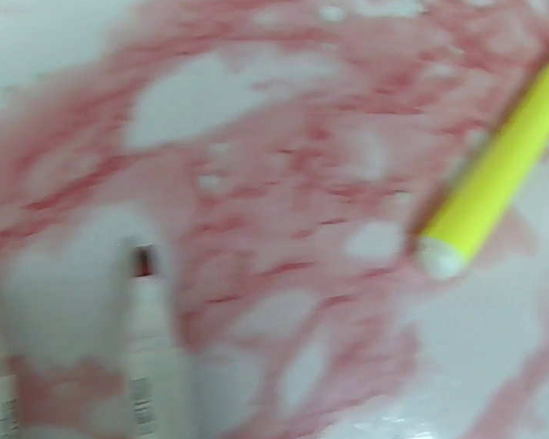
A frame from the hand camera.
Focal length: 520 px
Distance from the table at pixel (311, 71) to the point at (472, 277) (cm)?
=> 8.1cm
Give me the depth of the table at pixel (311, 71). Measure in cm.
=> 15.5cm
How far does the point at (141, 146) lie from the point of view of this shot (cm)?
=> 14.0cm
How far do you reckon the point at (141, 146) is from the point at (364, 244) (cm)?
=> 6.9cm
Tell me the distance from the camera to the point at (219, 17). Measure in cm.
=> 15.1cm
